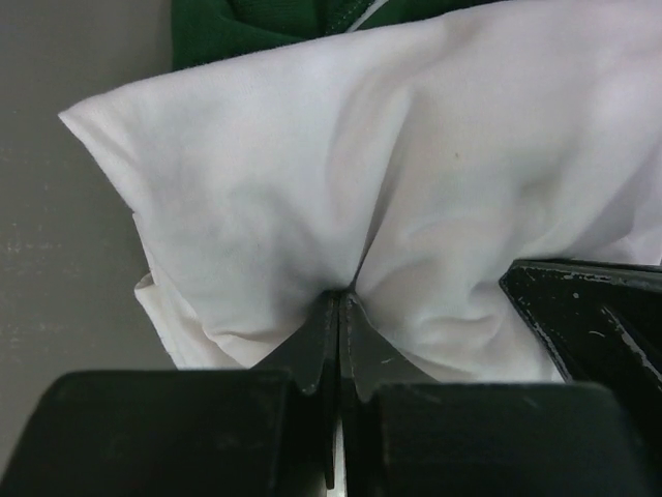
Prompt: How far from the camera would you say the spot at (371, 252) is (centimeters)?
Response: 12.5 centimeters

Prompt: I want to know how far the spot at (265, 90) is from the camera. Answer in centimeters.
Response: 10.8 centimeters

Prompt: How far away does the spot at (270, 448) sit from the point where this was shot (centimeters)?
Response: 3.2 centimeters

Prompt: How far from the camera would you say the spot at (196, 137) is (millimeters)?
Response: 108 millimeters

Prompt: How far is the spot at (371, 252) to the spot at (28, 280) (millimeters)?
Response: 118 millimeters

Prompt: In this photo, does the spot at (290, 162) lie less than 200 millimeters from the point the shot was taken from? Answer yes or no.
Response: yes

